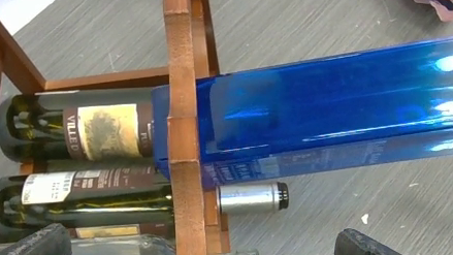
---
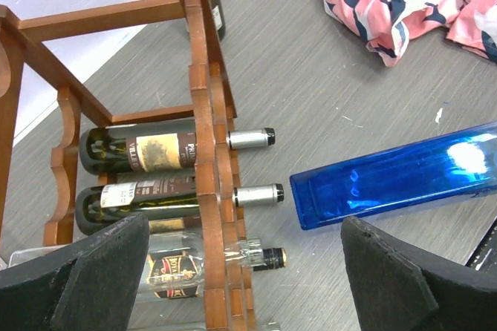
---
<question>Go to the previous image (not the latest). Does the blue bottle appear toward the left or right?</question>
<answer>Right</answer>
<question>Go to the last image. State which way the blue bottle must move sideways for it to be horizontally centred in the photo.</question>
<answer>Left</answer>
